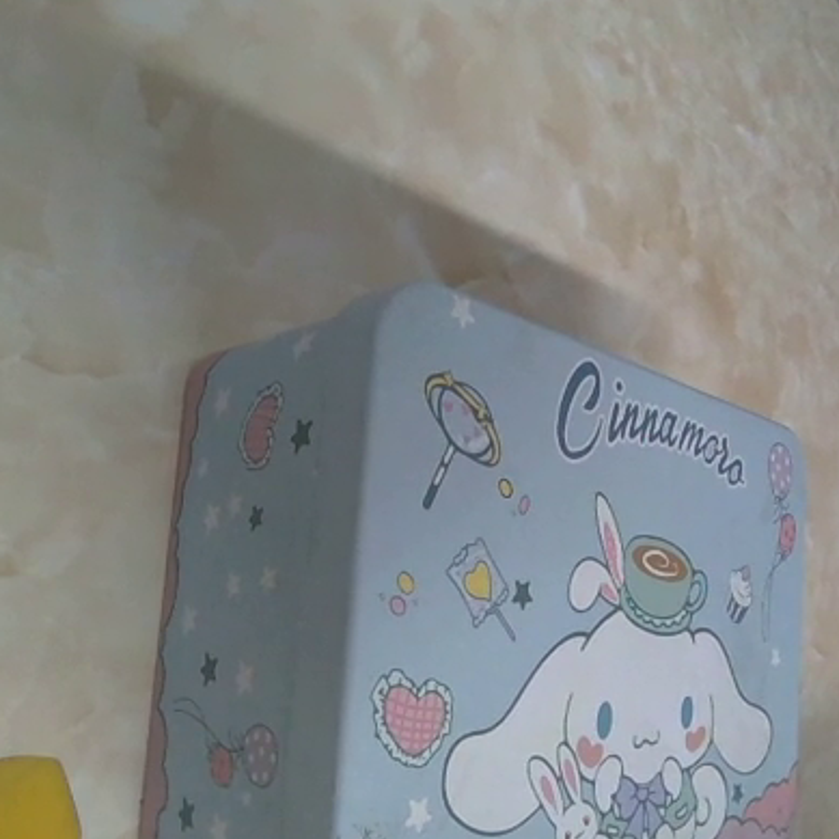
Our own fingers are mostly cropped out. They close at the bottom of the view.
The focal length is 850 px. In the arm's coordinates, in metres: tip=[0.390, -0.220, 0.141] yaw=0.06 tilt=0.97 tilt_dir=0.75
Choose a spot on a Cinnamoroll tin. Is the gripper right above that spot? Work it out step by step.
Cinnamoroll tin: at (484, 620)
Where the gripper would land: (54, 696)
Error right in the picture: about 0.048 m
Error up in the picture: about 0.017 m
Picture right, in the arm's axes = (cos(yaw), sin(yaw)) = (cos(0.06), sin(0.06)) = (0.998, 0.060)
Picture up, in the arm's axes = (-sin(yaw), cos(yaw)) = (-0.060, 0.998)
Move = error right * picture right + error up * picture up = 0.048 * (0.998, 0.060) + 0.017 * (-0.060, 0.998) = (0.047, 0.020) m
Target = tip + move = (0.390, -0.220) + (0.047, 0.020) = (0.437, -0.200) m
Distance to move = sqrt(0.047^2 + 0.020^2) = 0.051 m
Lined up (within 0.02 m)? 0.051 >= 0.02, so no
